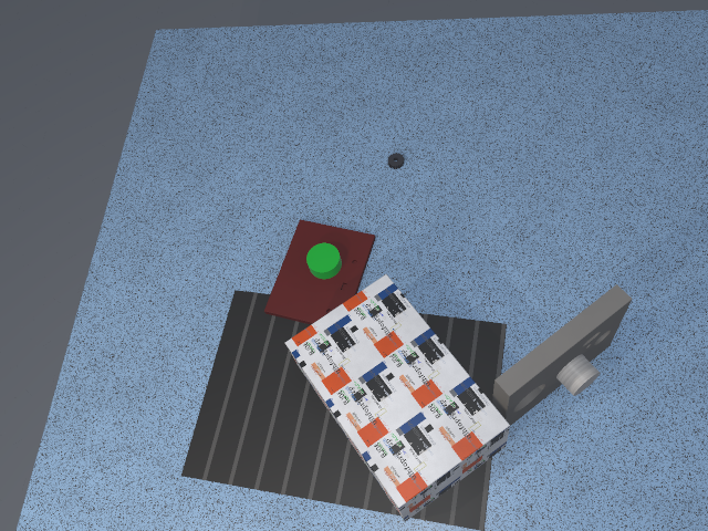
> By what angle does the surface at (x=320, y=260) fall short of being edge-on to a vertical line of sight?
90°
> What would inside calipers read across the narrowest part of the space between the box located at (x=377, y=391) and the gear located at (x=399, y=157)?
228 mm
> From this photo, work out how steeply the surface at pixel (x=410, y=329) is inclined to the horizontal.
0°
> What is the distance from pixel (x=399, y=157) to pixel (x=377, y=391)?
408 mm
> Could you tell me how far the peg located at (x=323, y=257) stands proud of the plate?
21 mm
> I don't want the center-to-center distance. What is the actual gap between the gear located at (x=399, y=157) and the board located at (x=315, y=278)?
122 mm
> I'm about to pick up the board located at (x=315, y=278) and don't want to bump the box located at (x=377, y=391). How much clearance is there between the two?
8 mm
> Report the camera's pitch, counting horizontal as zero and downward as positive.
61°
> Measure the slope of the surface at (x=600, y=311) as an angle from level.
0°
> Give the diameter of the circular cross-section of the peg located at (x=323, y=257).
47 mm
